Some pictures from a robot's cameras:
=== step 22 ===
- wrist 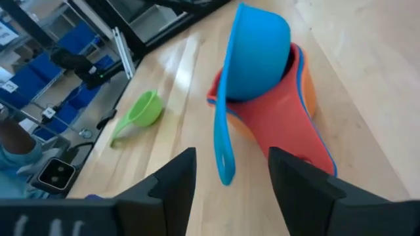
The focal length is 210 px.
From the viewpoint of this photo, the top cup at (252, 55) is 13.4 centimetres away.
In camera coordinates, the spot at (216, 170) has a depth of 20.6 centimetres.
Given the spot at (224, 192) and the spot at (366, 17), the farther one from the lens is the spot at (366, 17).
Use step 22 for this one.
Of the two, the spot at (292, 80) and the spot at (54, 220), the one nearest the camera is the spot at (54, 220).
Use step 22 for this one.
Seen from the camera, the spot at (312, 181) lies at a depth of 6.8 centimetres.
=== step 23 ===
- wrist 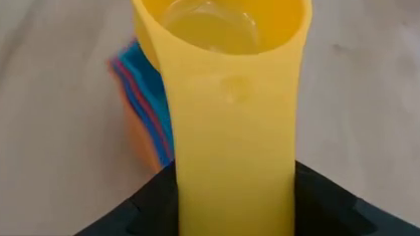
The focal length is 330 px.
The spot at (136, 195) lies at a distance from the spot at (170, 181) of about 1.1 centimetres.
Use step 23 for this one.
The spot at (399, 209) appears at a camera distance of 20.2 centimetres.
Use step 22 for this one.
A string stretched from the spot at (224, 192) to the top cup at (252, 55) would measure 11.7 centimetres.
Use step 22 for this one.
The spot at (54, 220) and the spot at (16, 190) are 111.2 centimetres apart.
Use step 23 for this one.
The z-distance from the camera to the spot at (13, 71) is 19.5 centimetres.
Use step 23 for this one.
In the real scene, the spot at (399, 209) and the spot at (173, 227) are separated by 17.8 centimetres, point to point.
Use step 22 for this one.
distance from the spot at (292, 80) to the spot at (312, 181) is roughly 8.6 centimetres
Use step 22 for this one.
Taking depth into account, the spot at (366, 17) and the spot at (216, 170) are 22.6 centimetres apart.
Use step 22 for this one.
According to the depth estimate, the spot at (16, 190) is 82.6 centimetres from the camera.
